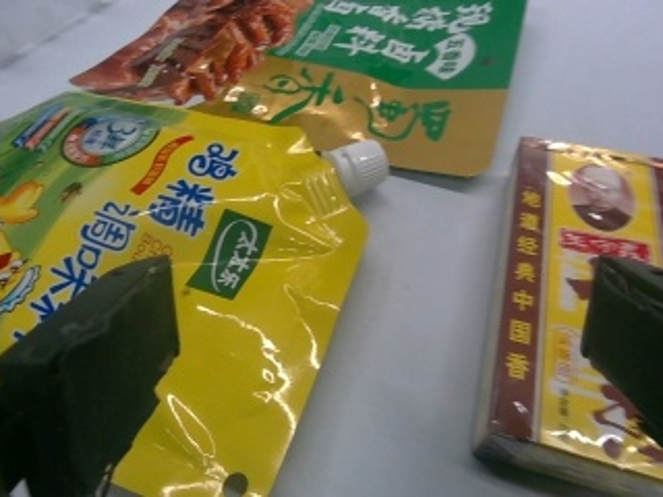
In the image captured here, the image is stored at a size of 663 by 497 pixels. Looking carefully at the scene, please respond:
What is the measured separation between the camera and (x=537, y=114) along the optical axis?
8.82 inches

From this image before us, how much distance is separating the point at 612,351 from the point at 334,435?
8.8cm

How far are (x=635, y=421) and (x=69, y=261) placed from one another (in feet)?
0.592

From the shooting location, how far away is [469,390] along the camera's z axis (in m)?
0.147

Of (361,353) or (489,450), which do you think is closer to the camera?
(489,450)

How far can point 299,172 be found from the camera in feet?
0.583

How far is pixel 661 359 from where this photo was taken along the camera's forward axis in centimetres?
7.0

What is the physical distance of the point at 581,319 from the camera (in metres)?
0.131

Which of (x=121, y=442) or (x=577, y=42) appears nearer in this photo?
(x=121, y=442)

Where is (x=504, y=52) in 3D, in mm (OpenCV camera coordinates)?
(90, -102, 231)

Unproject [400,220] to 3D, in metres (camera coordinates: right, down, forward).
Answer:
(0.029, -0.012, 0.189)

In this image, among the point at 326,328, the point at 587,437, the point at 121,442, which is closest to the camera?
the point at 121,442

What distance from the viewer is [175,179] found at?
0.177 meters

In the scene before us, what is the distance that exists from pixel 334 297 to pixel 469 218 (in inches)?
2.82

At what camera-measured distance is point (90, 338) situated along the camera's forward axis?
0.063m

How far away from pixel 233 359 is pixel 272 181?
7.0 centimetres

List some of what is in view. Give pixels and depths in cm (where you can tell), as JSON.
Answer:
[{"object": "box", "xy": [583, 297]}, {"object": "yellow pouch", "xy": [141, 239], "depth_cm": 16.3}, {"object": "green pouch", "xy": [369, 71], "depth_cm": 24.0}]

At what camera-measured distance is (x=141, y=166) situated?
0.183 m
